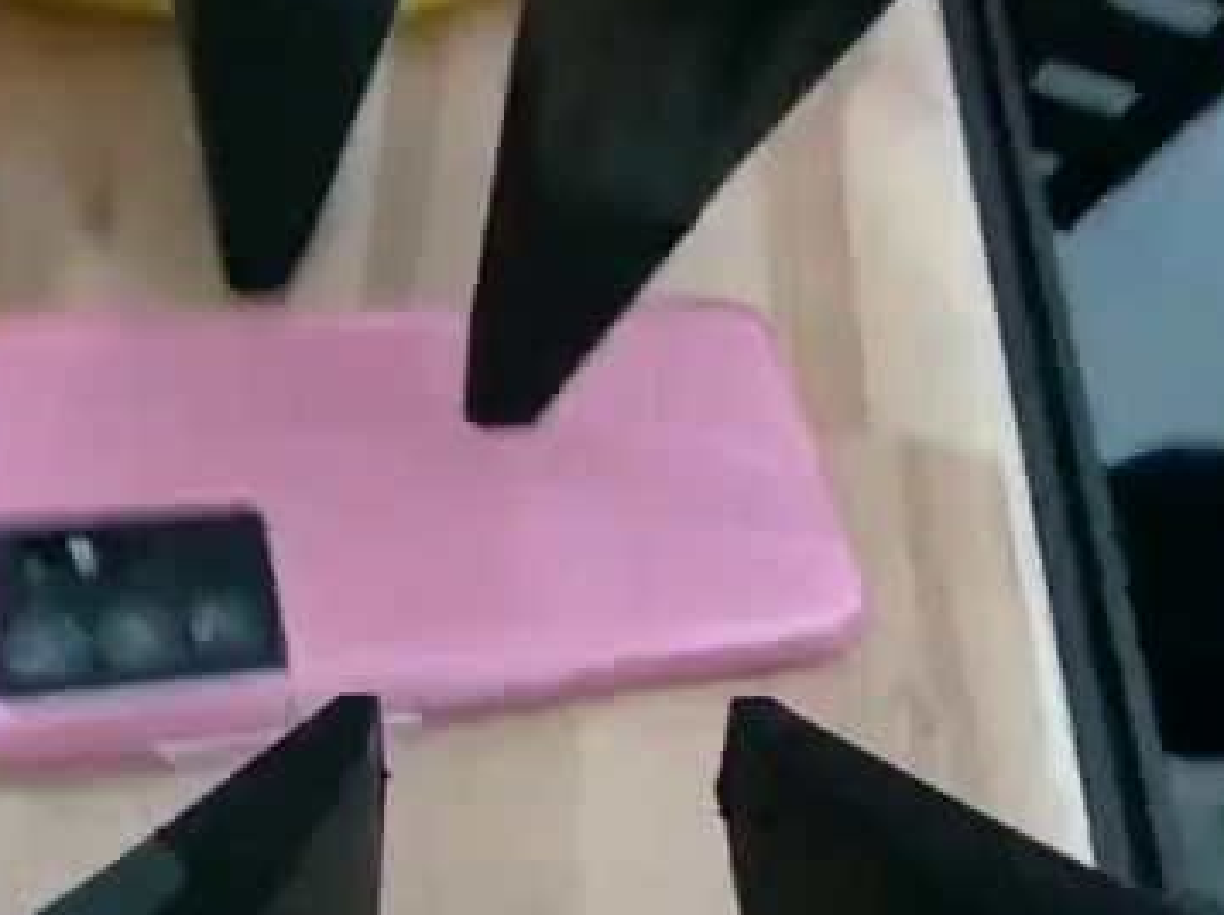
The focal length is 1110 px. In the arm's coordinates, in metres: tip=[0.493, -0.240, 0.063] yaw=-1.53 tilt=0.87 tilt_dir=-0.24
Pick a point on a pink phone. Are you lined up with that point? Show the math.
Pink phone: at (238, 532)
Going straight down, the gripper lands at: (401, 867)
Gap right in the image ~ -0.029 m
Gap up in the image ~ 0.045 m
Image right, in the arm's axes = (cos(yaw), sin(yaw)) = (cos(-1.53), sin(-1.53)) = (0.041, -0.999)
Image up, in the arm's axes = (-sin(yaw), cos(yaw)) = (0.999, 0.041)
Move = gap right * image right + gap up * image up = -0.029 * (0.041, -0.999) + 0.045 * (0.999, 0.041) = (0.044, 0.031) m
Target = tip + move = (0.493, -0.240) + (0.044, 0.031) = (0.537, -0.209) m
Length of the move = sqrt(0.044**2 + 0.031**2) = 0.054 m
Lined up (within 0.02 m)? 0.054 >= 0.02, so no
